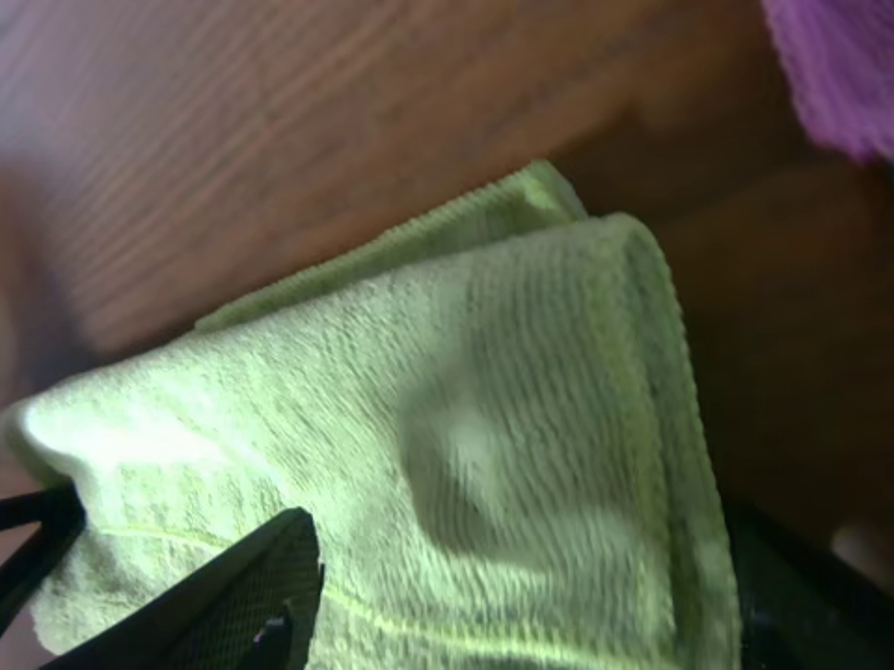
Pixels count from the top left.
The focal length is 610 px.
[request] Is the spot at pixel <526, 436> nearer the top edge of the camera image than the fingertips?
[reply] yes
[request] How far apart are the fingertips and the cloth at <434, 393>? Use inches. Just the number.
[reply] 1.1
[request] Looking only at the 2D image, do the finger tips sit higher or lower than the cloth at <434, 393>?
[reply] lower
